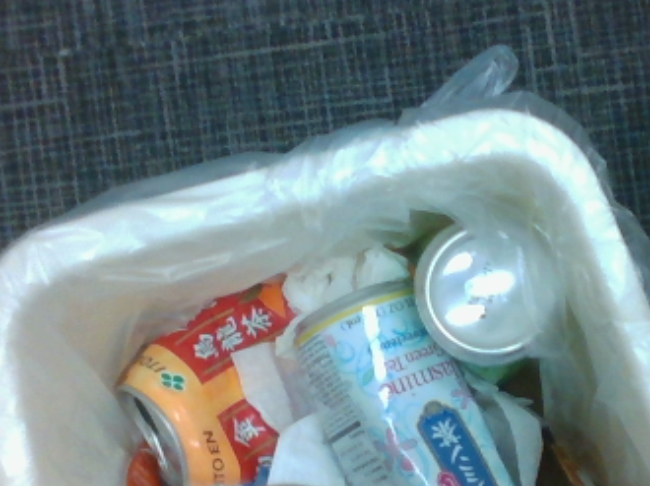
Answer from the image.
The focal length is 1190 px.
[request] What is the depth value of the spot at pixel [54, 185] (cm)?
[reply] 80.3
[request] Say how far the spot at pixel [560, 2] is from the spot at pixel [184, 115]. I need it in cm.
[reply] 25.9
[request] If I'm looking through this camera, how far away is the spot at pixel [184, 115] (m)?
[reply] 0.801
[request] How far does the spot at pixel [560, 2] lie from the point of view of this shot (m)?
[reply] 0.794
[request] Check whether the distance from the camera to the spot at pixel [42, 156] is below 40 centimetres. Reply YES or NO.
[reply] NO
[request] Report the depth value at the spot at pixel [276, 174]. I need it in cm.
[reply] 52.3
